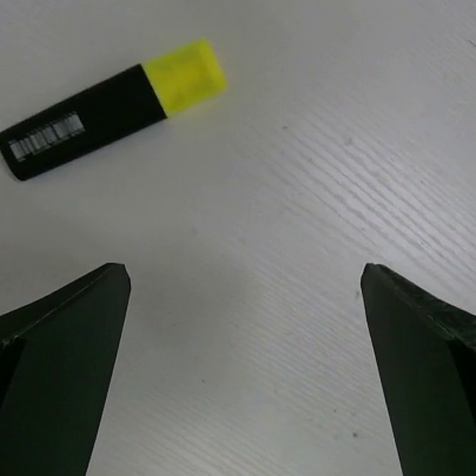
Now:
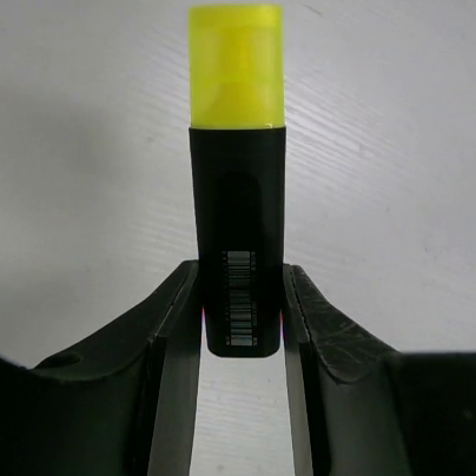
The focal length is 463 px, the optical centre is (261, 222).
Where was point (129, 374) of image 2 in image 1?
on the gripper
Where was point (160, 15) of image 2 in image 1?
[326, 20]
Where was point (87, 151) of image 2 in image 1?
[226, 122]
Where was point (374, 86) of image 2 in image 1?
out of view
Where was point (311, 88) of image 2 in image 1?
[456, 122]
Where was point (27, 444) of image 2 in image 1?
on the gripper
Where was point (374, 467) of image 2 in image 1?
on the gripper
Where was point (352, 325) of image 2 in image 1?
on the gripper
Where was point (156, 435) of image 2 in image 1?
on the gripper
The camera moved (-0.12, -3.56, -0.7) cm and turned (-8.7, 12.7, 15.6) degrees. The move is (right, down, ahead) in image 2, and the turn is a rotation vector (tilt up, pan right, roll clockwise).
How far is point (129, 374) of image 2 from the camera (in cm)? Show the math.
Match in image 1: it moves with the camera, so can't triangulate
Depth by eye ≈ 6.3 cm
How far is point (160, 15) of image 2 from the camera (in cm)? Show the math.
Match in image 1: (326, 20)
Lens distortion: small
Without the rotation = (326, 20) rotated by (8.7, -12.7, -15.6) degrees = (153, -68)
Parallax in y = -68 - 15 = -83 px
Pixels from centre = -68 - 222 = -290 px
Depth = (focal length × move down - pixels from centre × move ahead) / parallax = (463 × (-3.56) - (-290) × (-0.7)) / (-83) = (-1648.28 - 203) / (-83) = -1851.28 / (-83) = 22.3 cm
